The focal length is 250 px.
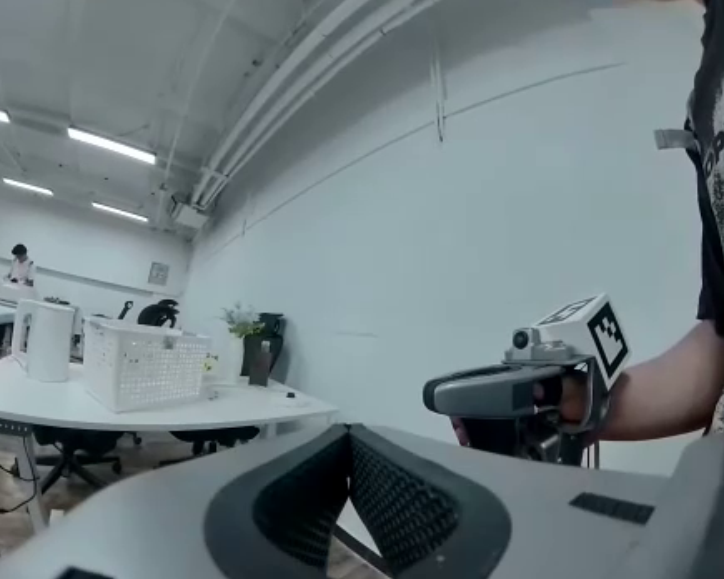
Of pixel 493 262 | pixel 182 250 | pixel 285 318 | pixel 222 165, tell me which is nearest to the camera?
pixel 493 262

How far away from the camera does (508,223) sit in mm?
855

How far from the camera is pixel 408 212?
3.918 feet

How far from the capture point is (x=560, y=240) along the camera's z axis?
2.363 ft

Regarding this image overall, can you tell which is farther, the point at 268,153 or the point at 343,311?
the point at 268,153

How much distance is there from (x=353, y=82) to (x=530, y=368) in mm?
2564

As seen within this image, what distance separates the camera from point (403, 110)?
4.492 ft

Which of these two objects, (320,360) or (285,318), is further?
(285,318)

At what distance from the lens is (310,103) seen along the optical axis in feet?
7.86

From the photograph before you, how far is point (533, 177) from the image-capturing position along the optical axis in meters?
0.81

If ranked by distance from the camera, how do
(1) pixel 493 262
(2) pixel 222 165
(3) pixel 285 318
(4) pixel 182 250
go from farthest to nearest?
(4) pixel 182 250 → (2) pixel 222 165 → (3) pixel 285 318 → (1) pixel 493 262

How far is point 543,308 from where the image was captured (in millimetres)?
723

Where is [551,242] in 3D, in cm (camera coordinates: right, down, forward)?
(63.7, -16.4, 73.9)

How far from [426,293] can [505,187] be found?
529 mm

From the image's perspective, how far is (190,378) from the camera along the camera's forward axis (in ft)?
2.18

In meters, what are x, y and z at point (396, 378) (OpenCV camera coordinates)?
(0.153, 0.382, 1.038)

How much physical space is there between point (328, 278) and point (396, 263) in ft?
1.63

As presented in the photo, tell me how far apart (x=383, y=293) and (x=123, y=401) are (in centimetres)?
105.9

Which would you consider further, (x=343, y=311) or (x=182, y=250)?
(x=182, y=250)

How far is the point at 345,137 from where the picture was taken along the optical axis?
5.724ft

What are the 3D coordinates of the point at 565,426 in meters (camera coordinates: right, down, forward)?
(0.173, 0.112, 0.163)

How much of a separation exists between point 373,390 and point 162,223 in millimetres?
6024

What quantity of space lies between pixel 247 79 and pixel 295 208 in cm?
187.6
